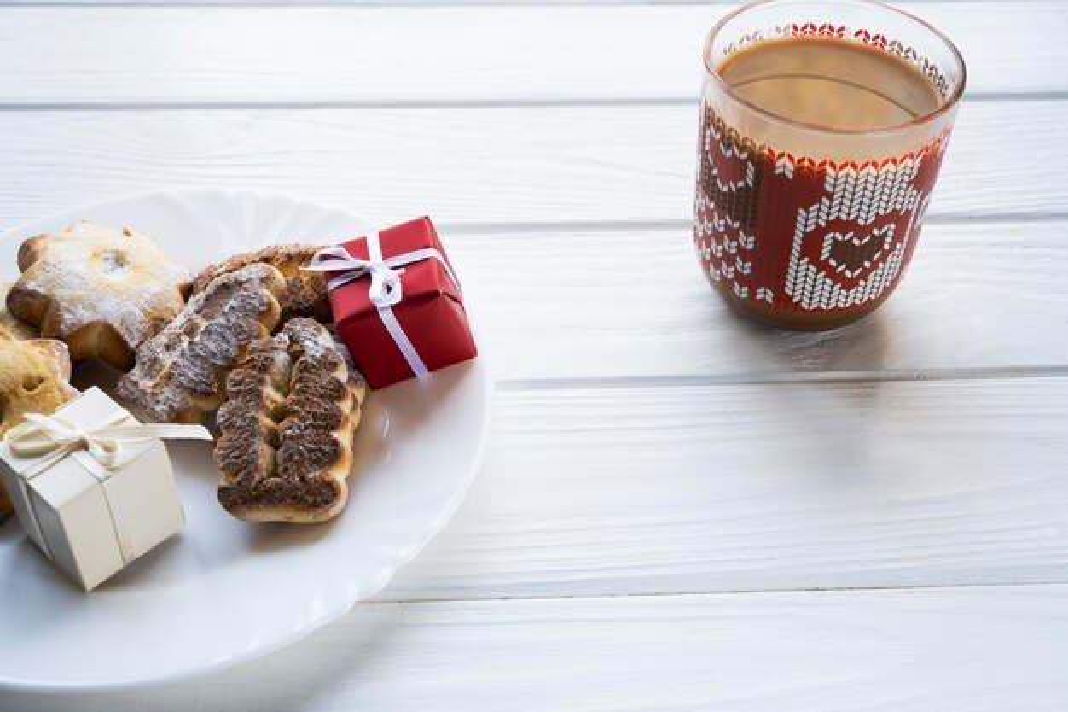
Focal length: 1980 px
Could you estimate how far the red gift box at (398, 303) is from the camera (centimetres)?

Roughly 62.3 centimetres.

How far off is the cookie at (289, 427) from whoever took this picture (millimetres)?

Roughly 598 millimetres.

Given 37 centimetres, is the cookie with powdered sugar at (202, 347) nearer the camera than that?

No.

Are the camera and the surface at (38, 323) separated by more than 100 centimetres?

No.

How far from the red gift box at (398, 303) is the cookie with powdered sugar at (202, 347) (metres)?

Roughly 0.064 metres.

